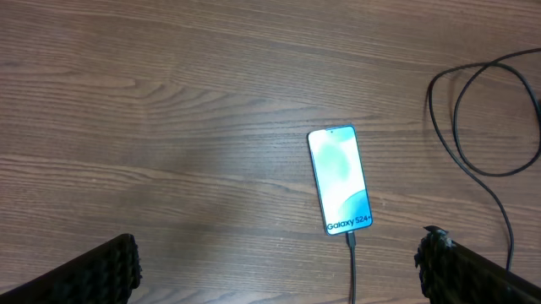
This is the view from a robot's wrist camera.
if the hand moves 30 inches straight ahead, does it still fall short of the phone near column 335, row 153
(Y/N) N
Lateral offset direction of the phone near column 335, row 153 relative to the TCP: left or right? right
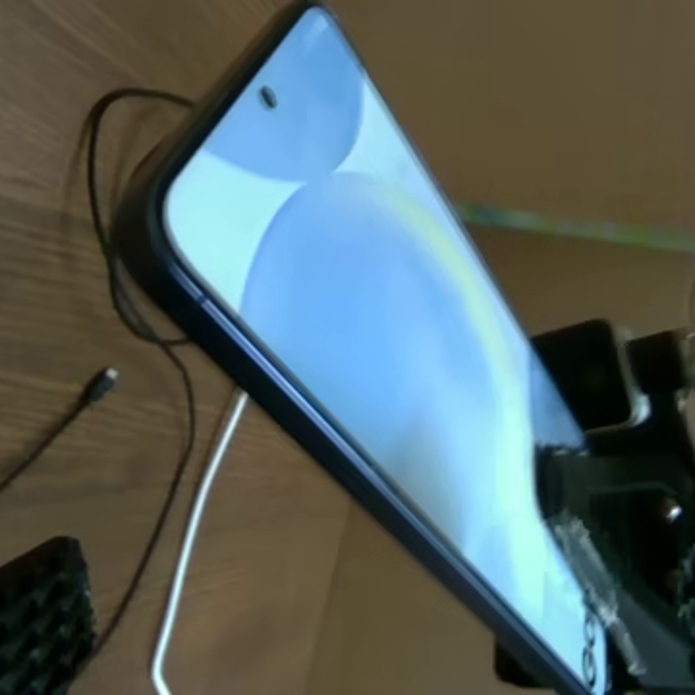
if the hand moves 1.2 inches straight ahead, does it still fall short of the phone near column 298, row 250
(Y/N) N
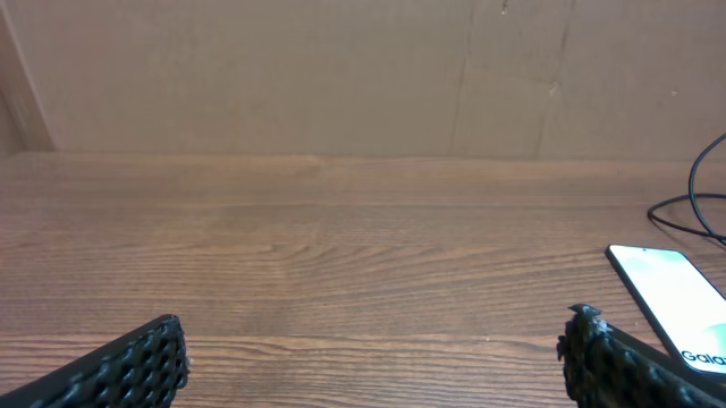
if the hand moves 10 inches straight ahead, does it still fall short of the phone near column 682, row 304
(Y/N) N
